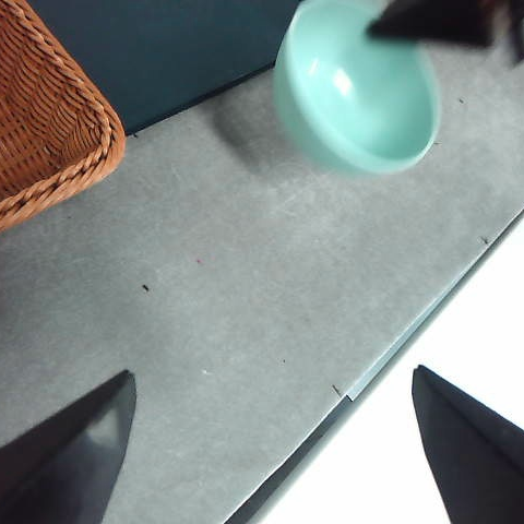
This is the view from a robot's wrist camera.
[request] Report the horizontal and vertical correction that brings the gripper in line with the brown basket at (40, 133).
[reply] left 16.3 cm / up 3.4 cm
[request] how far do I still have to push forward to be even with the brown basket at (40, 133)
[reply] 24.8 cm
